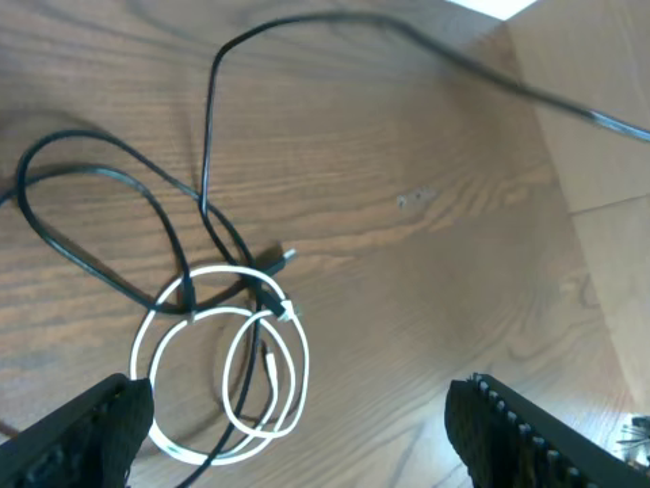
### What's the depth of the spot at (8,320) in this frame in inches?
9.3 inches.

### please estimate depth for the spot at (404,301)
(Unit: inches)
18.8 inches.

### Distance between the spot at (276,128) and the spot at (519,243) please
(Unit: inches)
18.6 inches.

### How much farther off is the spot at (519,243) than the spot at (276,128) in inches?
11.7 inches.

